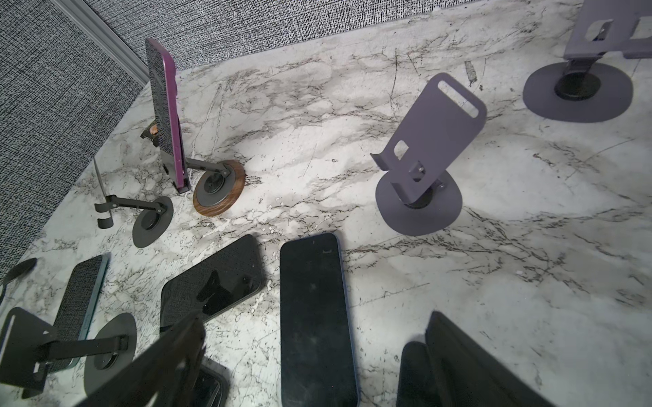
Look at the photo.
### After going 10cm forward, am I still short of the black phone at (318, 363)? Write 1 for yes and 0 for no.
0

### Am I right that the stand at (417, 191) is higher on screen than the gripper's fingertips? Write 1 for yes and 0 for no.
1

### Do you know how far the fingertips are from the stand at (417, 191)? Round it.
14cm

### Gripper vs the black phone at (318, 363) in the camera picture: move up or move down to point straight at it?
Down

